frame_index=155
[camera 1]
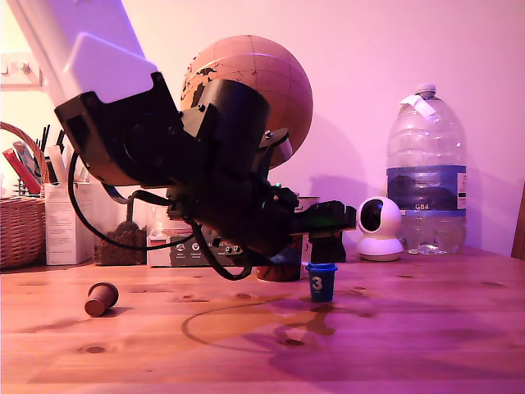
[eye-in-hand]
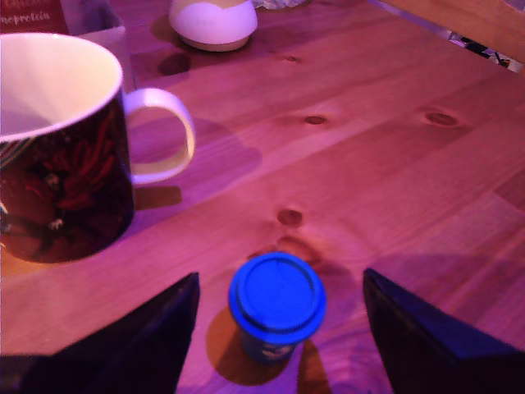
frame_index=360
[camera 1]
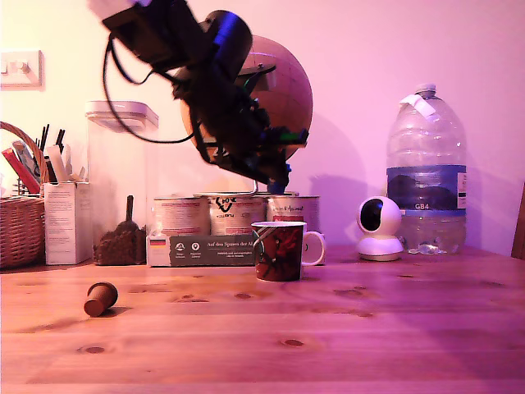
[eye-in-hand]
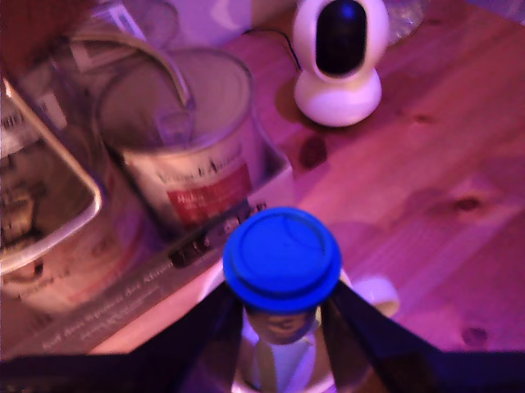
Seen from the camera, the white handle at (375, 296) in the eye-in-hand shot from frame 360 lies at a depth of 19.5 centimeters.
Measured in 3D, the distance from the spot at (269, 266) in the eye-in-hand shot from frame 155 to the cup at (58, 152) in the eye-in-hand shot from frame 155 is 8.8 centimeters.
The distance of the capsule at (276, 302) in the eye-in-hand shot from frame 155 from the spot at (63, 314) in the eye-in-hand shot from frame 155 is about 9.7 centimeters.
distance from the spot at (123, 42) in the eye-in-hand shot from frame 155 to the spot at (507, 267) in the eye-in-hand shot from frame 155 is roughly 26.9 centimeters
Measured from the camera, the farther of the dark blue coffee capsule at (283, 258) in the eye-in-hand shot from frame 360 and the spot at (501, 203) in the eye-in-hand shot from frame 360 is the spot at (501, 203) in the eye-in-hand shot from frame 360.
